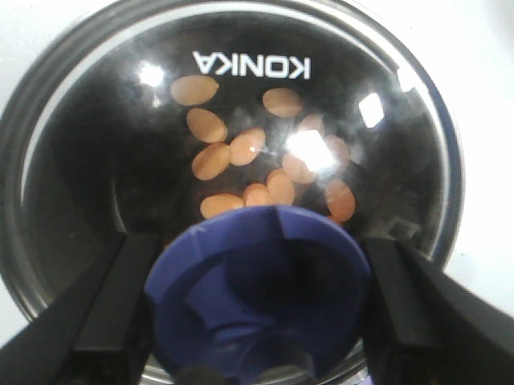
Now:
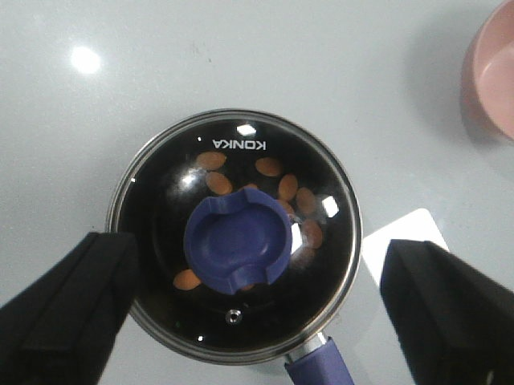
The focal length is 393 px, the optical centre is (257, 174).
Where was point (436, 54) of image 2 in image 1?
out of view
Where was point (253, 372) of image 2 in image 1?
hidden
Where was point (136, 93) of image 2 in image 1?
out of view
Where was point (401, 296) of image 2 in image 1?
on the gripper
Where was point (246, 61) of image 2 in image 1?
out of view
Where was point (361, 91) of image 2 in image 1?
out of view
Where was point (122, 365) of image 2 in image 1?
hidden
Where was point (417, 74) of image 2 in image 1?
out of view
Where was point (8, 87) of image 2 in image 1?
out of view
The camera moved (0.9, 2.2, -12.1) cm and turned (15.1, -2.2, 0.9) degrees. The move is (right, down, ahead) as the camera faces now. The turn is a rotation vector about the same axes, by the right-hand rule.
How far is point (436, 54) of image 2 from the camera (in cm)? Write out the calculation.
In image 1: out of view, so can't triangulate
Estimated depth ≈ 37.9 cm
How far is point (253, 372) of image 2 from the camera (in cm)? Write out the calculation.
In image 1: hidden, so can't triangulate
Estimated depth ≈ 35.4 cm
